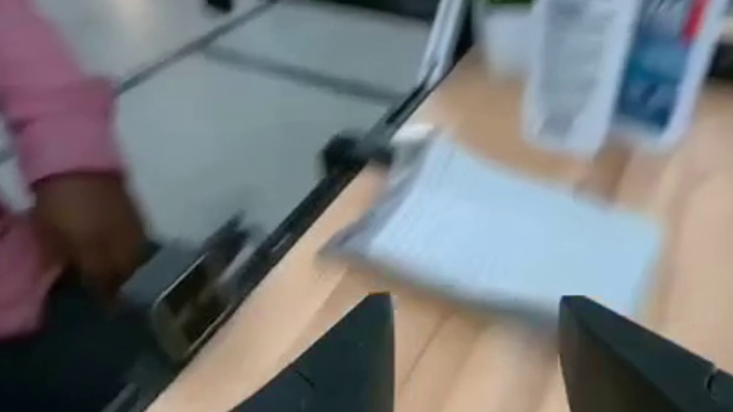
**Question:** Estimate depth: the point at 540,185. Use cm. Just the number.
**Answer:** 39.9

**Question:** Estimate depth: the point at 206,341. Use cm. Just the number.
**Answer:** 34.1

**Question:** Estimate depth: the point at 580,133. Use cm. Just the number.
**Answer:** 43.3

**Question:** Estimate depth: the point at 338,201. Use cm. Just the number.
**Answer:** 42.6

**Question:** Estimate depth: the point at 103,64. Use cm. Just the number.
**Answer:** 241.4

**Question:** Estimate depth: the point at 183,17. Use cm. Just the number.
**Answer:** 270.7

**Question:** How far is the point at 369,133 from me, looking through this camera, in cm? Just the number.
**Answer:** 47.7

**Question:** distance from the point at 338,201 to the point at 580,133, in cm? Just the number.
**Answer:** 18.8

